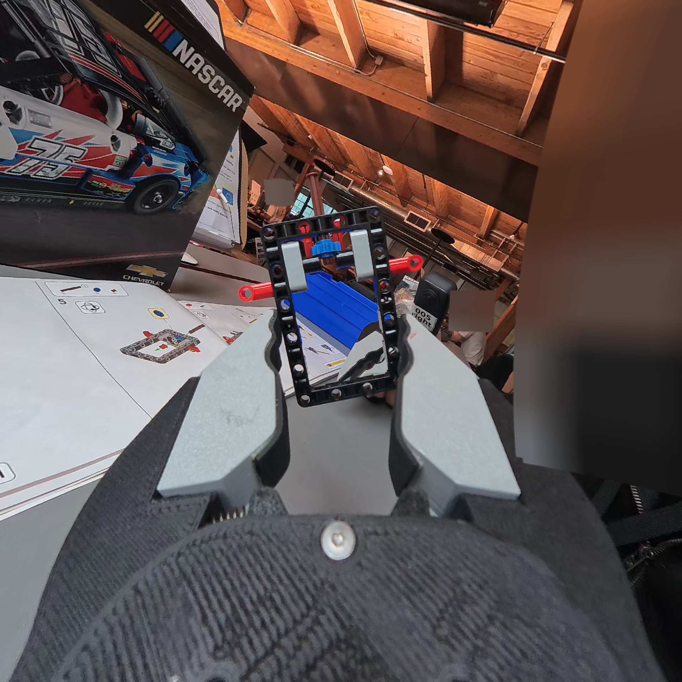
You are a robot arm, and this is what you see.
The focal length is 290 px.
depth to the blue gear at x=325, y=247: 13.0 cm.
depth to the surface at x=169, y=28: 24.1 cm.
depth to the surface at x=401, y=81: 399.1 cm.
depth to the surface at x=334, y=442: 28.3 cm.
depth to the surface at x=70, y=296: 24.1 cm.
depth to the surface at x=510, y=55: 297.5 cm.
